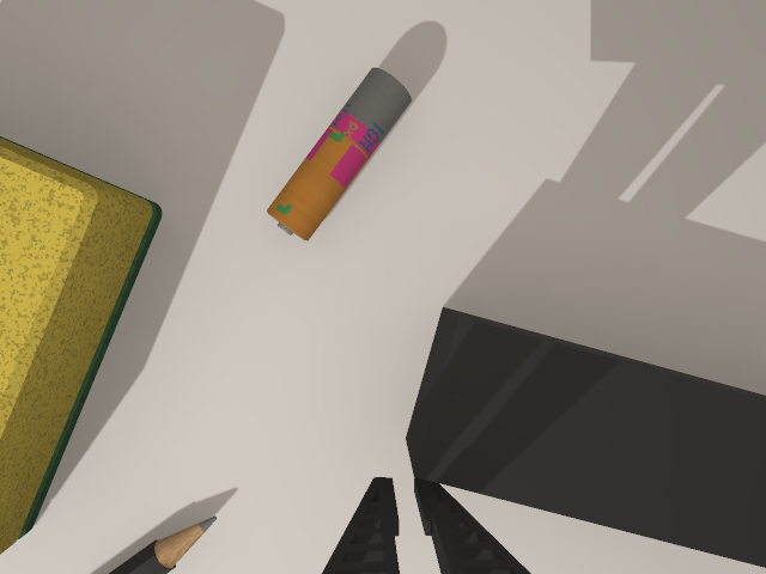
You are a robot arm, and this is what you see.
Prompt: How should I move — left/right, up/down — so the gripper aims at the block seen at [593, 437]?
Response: 4.7 centimetres right and 1.8 centimetres up, then it's aligned.

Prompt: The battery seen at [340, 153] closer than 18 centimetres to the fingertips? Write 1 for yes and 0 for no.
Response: 1

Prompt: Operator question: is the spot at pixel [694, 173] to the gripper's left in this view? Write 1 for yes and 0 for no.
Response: 0

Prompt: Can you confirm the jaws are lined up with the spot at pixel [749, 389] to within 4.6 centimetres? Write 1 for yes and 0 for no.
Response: 0

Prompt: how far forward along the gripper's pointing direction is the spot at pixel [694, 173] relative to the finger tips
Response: That'd be 1.1 centimetres.

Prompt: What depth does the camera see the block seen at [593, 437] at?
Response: It's 13.2 centimetres away.

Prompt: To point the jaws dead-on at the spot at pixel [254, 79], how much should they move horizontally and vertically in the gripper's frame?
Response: 4.3 centimetres left and 11.6 centimetres up, roughly.

